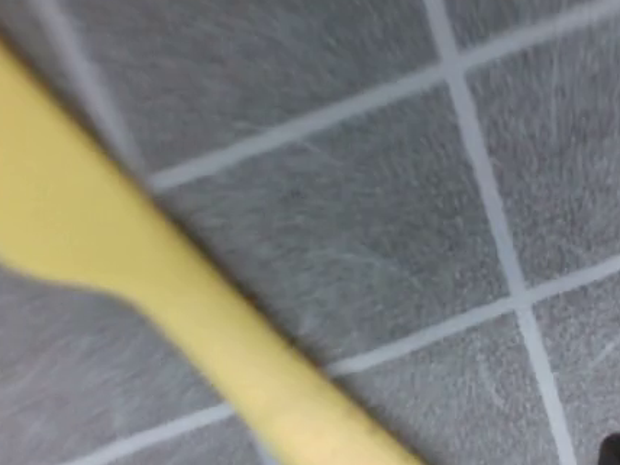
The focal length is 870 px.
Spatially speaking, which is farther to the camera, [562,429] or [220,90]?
[562,429]

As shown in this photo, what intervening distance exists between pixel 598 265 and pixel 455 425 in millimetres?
40

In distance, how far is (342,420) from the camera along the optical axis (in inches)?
6.44

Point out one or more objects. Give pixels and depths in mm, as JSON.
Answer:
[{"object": "pale yellow knife", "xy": [154, 312], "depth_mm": 155}]

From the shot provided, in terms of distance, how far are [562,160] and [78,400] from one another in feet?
0.316

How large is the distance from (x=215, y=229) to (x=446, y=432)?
0.060 m

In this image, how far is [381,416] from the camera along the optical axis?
0.541 feet

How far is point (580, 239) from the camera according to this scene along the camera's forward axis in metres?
0.158

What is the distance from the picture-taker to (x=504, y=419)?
16.7 centimetres

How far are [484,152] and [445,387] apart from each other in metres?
0.045

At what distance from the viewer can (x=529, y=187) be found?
15.4 cm

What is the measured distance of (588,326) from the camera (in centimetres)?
16.3

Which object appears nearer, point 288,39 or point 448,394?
point 288,39

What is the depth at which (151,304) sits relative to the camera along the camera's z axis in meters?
0.154

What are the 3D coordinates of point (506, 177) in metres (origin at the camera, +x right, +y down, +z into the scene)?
(0.034, -0.010, 0.153)

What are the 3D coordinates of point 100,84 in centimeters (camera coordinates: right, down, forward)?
(-3.4, -2.4, 14.3)

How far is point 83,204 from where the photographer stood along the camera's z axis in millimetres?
148
